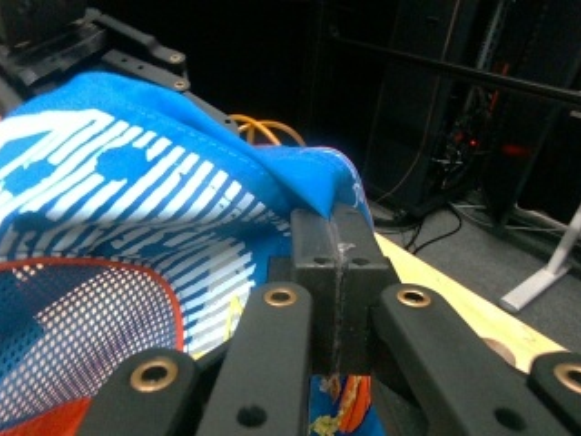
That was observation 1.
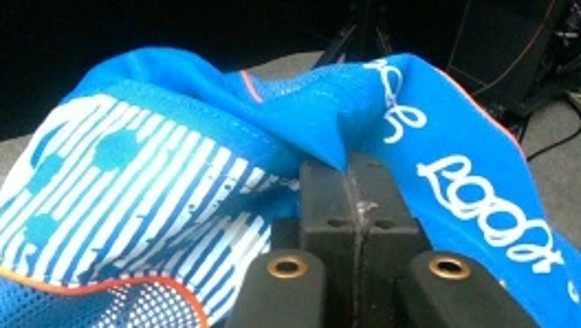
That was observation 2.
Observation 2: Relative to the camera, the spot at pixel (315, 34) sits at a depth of 1516 mm.
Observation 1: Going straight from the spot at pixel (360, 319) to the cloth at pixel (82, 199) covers 81 mm.
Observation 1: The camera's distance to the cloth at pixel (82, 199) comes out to 108 mm.
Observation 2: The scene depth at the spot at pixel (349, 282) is 85 mm.
